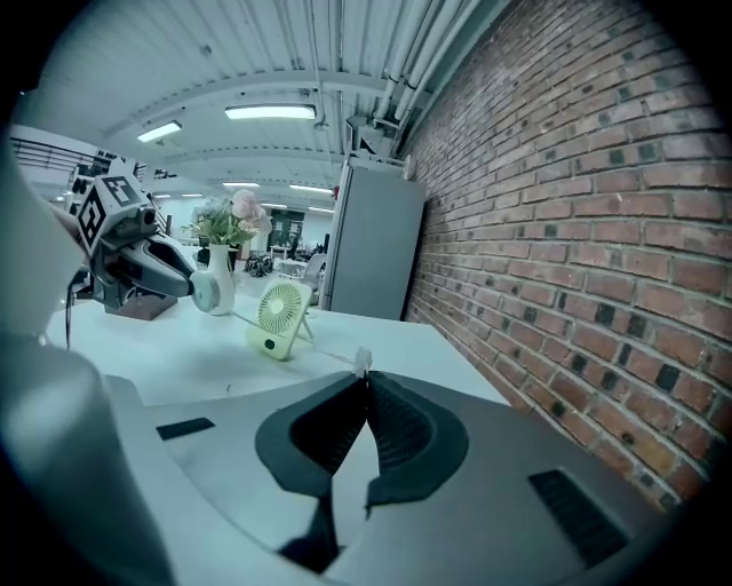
checking depth order, point x=484, y=284 or the spot at x=300, y=342 nearer the camera? Answer: spot at x=300, y=342
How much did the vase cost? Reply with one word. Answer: Unknown
At what distance from the camera does the green desk fan at x=279, y=317 appear, in millimetres? Answer: 340
Tell me how far into the scene point x=375, y=247 sits, measured from the camera. I need it in millimetres. Answer: 1055
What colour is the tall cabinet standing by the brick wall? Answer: The tall cabinet is grey.
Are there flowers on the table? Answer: Yes, in a vase.
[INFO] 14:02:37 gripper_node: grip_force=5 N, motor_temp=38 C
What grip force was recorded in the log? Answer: The log recorded a grip force of 5 N.
